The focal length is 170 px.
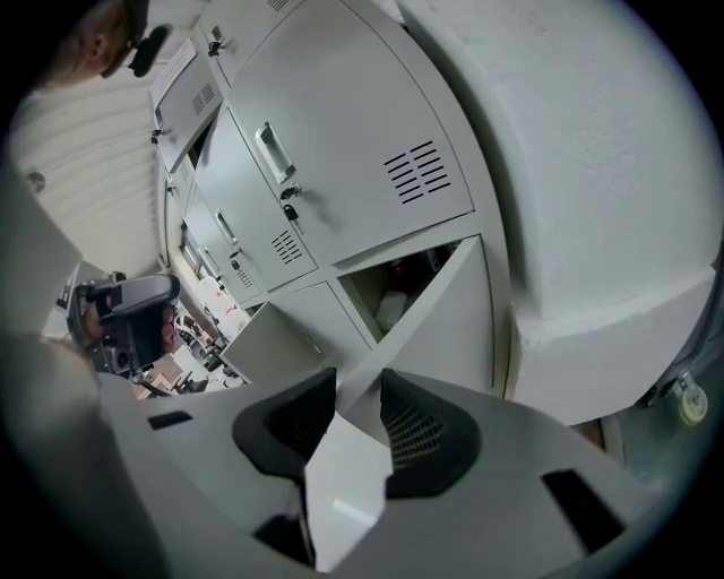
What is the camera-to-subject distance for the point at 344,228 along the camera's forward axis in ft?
0.870

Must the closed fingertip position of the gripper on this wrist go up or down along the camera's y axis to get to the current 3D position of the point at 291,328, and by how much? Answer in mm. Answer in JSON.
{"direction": "down", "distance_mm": 97}

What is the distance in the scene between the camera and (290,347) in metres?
0.514

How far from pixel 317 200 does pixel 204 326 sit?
498.8 centimetres

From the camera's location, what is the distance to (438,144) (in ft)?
0.526

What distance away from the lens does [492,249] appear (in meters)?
0.203

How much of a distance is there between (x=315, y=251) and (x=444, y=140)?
0.280m

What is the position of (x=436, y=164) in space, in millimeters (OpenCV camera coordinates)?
(92, -149, 175)

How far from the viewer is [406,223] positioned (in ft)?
0.751

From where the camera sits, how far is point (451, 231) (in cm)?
21.4

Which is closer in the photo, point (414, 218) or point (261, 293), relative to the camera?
point (414, 218)

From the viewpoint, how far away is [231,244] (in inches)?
17.26

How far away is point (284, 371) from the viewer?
449 mm

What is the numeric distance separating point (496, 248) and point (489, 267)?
3.1 centimetres

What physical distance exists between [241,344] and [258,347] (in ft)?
0.172

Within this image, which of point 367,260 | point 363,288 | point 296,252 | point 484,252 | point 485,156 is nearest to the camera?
point 485,156

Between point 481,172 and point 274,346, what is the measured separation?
594 mm

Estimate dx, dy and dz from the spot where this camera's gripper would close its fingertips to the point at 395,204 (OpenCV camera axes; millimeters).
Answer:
(53, -165, 113)

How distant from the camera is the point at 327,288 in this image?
0.376 meters

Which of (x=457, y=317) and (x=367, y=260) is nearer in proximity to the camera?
(x=457, y=317)

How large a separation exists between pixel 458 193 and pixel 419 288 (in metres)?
0.394

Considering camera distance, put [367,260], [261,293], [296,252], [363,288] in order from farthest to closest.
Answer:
[261,293] > [363,288] > [296,252] > [367,260]

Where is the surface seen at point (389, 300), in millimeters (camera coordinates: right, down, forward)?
(86, 46, 516)

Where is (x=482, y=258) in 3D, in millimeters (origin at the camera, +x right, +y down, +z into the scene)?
(170, -38, 210)

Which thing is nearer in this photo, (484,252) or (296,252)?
(484,252)

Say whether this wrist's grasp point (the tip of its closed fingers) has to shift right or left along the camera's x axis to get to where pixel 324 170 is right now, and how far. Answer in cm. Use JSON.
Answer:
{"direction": "left", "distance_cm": 4.8}

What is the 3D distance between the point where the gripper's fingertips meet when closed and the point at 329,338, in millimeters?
417
